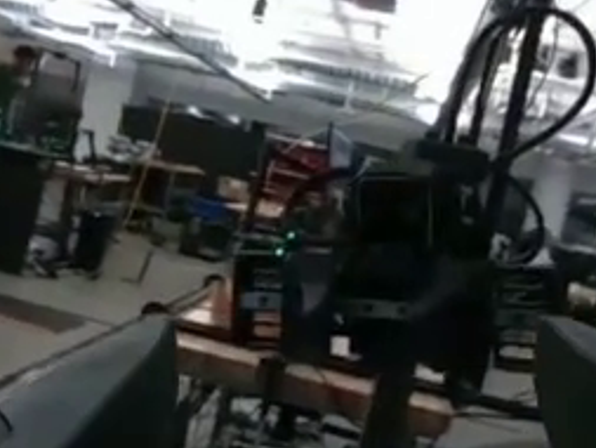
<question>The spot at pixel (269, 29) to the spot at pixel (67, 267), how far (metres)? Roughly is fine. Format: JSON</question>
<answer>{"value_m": 2.4}</answer>
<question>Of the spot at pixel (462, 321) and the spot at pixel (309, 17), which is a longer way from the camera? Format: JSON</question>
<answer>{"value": "spot at pixel (309, 17)"}</answer>
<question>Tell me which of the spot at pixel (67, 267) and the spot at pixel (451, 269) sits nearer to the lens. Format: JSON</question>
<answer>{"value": "spot at pixel (451, 269)"}</answer>
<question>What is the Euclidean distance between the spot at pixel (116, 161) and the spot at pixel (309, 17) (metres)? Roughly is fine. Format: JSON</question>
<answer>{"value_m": 1.8}</answer>
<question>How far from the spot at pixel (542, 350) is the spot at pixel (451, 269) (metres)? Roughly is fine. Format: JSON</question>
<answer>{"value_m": 0.3}</answer>
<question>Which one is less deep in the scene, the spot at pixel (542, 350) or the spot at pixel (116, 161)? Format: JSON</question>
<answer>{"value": "spot at pixel (542, 350)"}</answer>
